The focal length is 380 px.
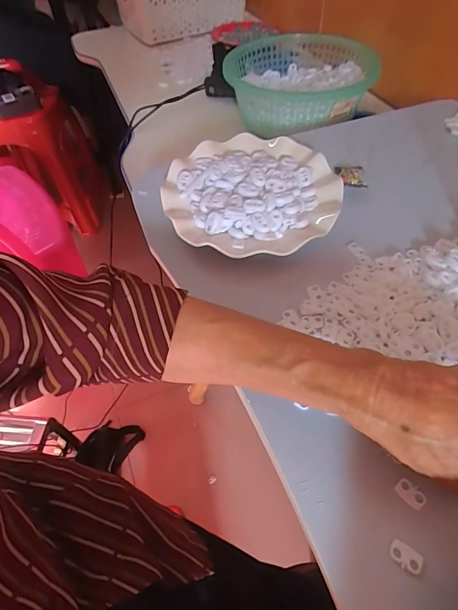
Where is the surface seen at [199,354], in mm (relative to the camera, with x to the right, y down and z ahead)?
(-19, 32, 246)

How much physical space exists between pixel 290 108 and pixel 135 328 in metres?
0.42

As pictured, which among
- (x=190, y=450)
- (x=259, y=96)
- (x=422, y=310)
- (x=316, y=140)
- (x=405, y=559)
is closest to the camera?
(x=405, y=559)

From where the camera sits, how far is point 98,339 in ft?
0.82

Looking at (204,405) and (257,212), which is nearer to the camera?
(257,212)

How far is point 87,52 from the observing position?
1025 mm

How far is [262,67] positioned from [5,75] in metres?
1.21

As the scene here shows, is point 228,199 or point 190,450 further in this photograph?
point 190,450

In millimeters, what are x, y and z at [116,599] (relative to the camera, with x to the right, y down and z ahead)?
(-89, 236, 301)

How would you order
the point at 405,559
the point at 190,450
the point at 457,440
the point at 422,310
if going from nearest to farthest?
the point at 457,440
the point at 405,559
the point at 422,310
the point at 190,450

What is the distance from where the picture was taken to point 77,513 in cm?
32.5

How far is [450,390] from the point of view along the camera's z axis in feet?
0.66

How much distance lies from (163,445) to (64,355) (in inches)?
32.80

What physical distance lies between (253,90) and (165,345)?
1.495 feet

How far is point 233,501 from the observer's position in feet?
2.91

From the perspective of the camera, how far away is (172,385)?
1.07m

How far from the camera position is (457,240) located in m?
0.36

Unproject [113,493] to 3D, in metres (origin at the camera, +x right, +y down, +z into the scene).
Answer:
(-0.107, 0.175, 0.351)

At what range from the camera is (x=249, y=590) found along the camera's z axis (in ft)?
1.21

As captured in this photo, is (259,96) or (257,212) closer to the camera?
(257,212)

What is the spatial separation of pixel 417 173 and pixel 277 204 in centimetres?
18.6

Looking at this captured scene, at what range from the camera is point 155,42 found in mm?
891

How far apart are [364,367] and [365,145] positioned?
365mm
